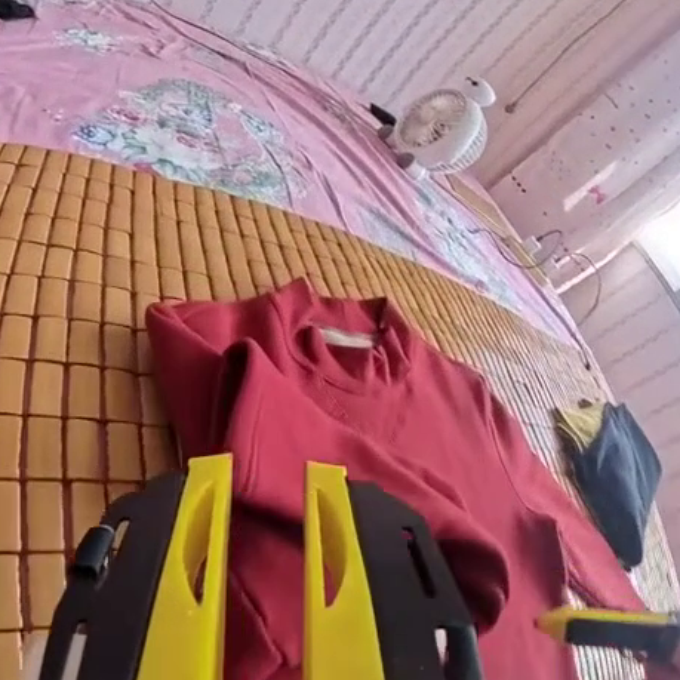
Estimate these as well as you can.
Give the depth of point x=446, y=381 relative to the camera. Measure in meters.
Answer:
0.534 m.
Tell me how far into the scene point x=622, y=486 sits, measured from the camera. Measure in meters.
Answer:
0.655 m.
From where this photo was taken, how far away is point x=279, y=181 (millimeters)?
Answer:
637 mm.
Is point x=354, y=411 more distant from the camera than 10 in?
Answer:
Yes.
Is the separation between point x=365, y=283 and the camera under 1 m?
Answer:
Yes.
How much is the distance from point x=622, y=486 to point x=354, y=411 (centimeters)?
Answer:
59.9 cm.
